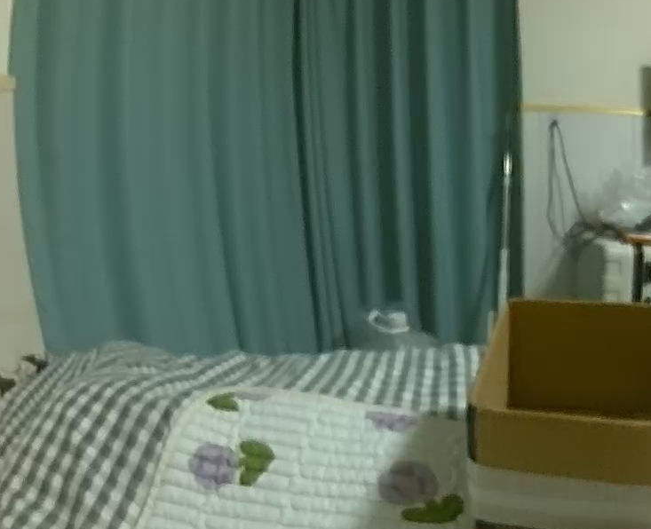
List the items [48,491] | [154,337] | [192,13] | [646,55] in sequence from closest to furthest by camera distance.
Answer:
[48,491]
[154,337]
[192,13]
[646,55]

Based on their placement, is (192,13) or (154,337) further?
(192,13)

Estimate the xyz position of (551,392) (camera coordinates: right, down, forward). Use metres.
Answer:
(0.201, 0.112, 0.450)

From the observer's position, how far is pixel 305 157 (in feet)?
7.452

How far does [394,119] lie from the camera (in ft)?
7.333

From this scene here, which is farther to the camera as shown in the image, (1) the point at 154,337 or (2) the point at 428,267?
(2) the point at 428,267

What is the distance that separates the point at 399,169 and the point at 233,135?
0.817m

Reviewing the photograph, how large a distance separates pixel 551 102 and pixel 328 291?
3.985ft

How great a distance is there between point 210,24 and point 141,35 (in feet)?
1.228

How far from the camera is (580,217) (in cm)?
204.4

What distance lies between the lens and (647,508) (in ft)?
0.856

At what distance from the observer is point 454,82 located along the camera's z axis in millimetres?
2172

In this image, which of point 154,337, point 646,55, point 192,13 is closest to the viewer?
point 154,337

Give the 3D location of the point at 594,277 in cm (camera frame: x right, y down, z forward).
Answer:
(93.8, 1.8, 177.2)

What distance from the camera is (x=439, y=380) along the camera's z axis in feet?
1.816

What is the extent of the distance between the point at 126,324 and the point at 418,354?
0.799 metres

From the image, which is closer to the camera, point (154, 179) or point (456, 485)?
point (456, 485)

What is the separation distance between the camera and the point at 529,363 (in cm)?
45.1

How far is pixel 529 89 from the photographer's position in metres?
2.051

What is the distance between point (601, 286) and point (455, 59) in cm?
112.8

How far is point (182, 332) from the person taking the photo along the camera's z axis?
4.567ft

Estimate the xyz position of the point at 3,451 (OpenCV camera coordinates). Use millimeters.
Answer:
(-398, 183, 546)

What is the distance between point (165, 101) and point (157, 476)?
113.9 centimetres
